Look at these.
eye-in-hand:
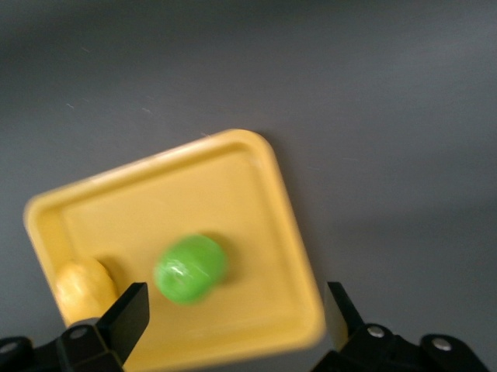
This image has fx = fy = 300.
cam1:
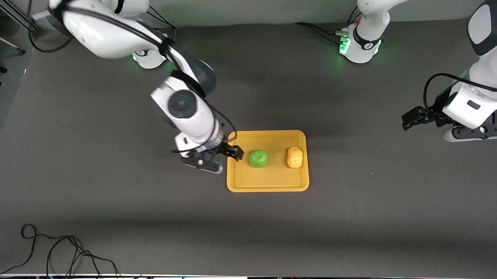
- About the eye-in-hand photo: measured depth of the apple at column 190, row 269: 0.307 m.
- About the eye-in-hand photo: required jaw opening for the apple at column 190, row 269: 0.079 m.
